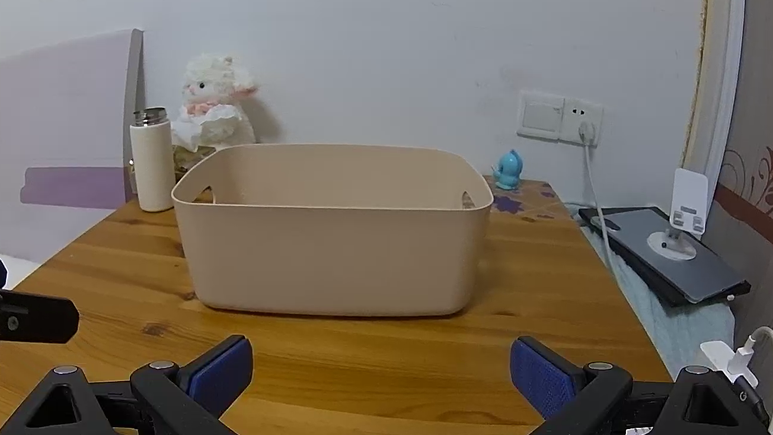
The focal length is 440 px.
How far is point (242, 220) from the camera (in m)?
0.34
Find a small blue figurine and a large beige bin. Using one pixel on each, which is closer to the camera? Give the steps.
Small blue figurine: pixel (507, 174), depth: about 75.3 cm
Large beige bin: pixel (302, 227), depth: about 34.6 cm
Depths: 34.6 < 75.3
Answer: large beige bin
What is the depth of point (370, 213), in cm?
34.3
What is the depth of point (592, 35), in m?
0.70
